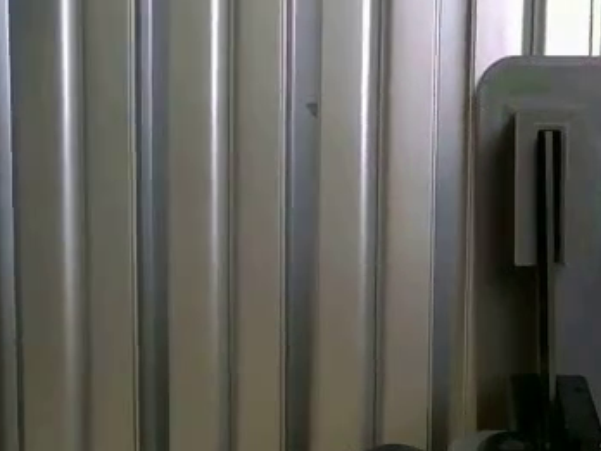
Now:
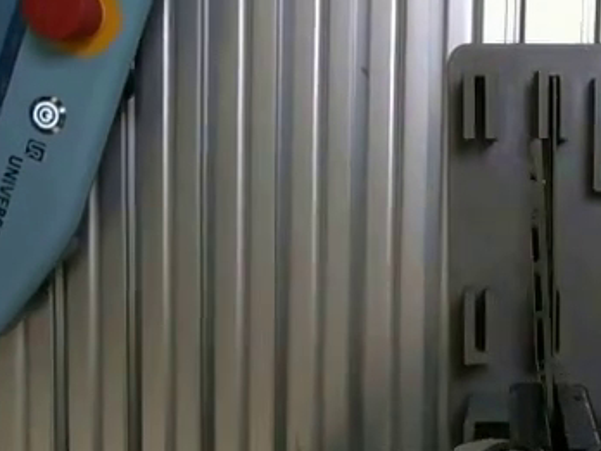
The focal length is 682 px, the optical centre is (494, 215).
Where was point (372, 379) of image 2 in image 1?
out of view
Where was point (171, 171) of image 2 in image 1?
out of view
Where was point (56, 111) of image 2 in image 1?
out of view
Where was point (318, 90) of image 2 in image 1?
[221, 146]
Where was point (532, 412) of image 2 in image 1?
on the gripper
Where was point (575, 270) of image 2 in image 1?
out of view
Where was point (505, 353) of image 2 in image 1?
out of view
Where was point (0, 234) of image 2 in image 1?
out of view
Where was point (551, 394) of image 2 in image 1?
on the gripper
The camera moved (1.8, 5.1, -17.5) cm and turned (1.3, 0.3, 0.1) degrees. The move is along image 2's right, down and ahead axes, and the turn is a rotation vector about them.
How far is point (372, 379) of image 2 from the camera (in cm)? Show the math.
Same point in image 1: out of view, so can't triangulate
Depth by eye ≈ 36.3 cm
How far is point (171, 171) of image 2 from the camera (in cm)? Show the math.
Same point in image 1: out of view, so can't triangulate
Depth by eye ≈ 35.8 cm
